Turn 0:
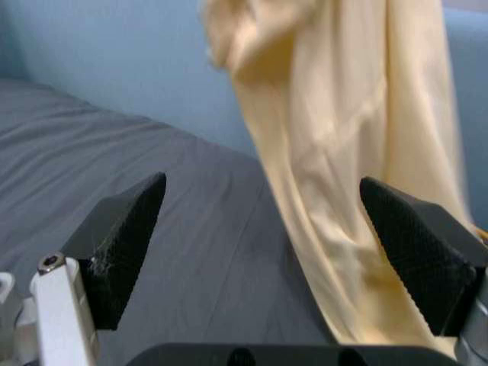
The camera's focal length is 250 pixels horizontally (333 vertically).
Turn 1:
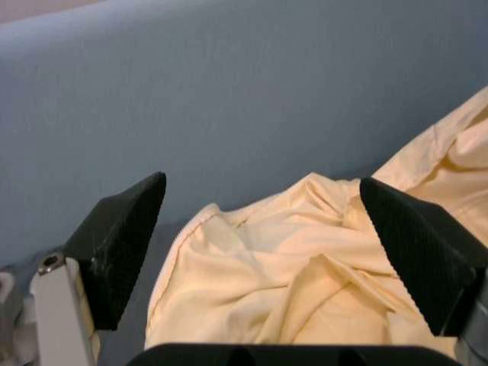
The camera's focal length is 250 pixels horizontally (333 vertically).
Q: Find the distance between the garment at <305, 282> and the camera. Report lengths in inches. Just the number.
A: 12.1
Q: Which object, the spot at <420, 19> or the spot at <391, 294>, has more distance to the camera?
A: spot at <420, 19>
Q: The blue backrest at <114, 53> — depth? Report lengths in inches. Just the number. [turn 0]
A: 31.3
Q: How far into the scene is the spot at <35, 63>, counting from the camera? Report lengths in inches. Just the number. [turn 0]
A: 35.0
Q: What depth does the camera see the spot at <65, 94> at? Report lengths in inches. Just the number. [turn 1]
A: 19.6
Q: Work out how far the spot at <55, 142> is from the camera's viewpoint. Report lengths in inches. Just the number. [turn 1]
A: 20.7
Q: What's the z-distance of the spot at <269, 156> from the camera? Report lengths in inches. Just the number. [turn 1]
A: 23.1
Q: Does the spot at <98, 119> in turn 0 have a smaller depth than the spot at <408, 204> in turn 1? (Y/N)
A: N.
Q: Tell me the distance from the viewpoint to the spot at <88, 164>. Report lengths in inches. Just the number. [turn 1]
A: 21.6
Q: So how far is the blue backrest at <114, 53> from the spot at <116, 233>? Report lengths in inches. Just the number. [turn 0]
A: 34.1
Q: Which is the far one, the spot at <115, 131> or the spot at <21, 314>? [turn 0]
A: spot at <115, 131>
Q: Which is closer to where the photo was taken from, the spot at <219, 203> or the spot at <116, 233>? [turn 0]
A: spot at <116, 233>
